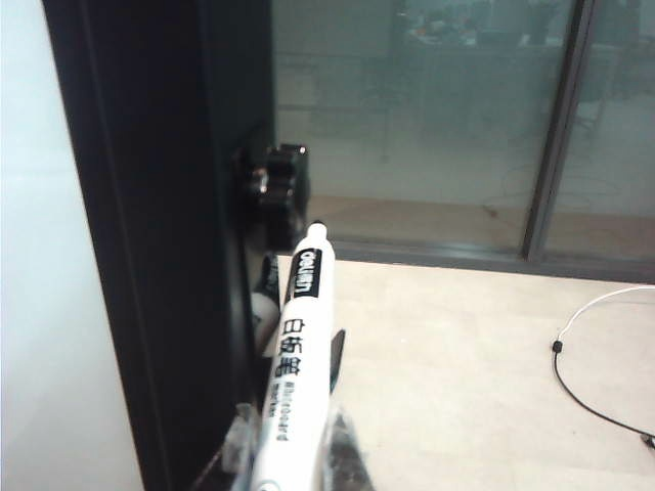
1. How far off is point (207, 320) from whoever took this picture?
0.3 feet
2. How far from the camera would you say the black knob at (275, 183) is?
0.3 feet
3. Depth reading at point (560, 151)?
5.6 feet
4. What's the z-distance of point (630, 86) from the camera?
5.4 feet
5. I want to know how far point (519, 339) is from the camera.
5.2 feet
